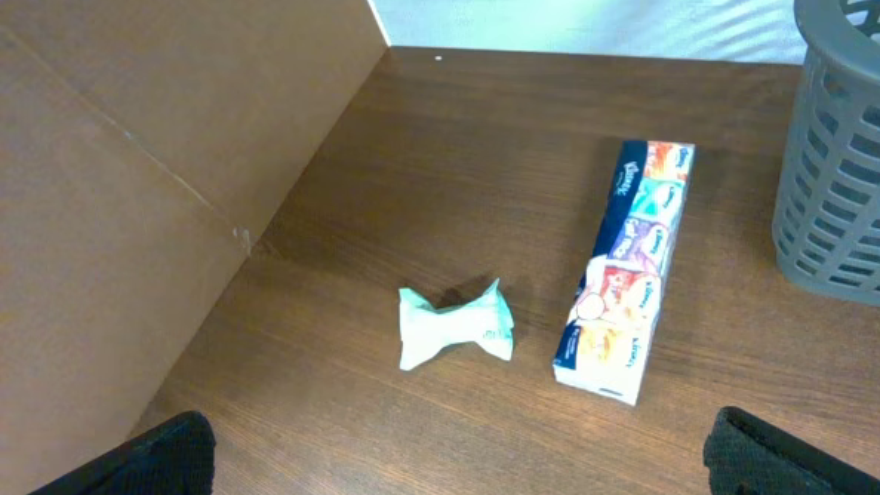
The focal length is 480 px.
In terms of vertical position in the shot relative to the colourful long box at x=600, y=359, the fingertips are further down.
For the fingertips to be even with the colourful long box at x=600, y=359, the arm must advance 26 centimetres.
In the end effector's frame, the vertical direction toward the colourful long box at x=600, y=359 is down.
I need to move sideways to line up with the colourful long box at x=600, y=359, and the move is 11 centimetres right.
